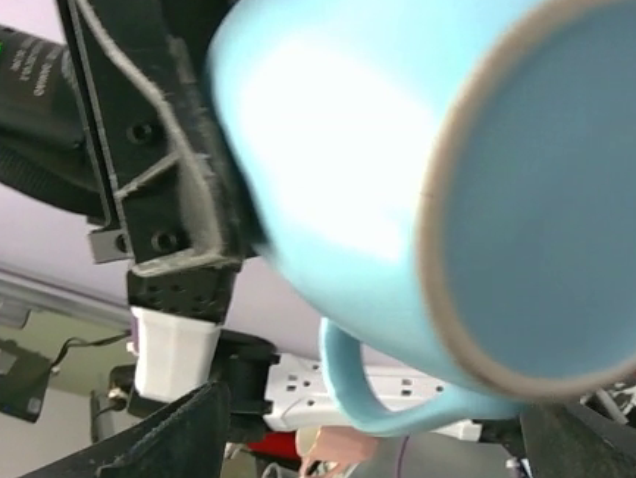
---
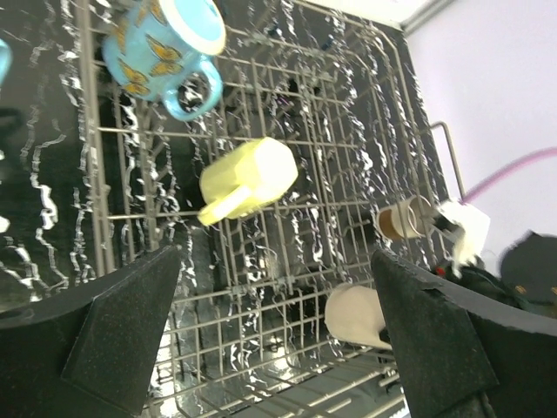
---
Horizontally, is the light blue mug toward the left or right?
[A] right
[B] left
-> B
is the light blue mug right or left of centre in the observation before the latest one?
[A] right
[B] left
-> A
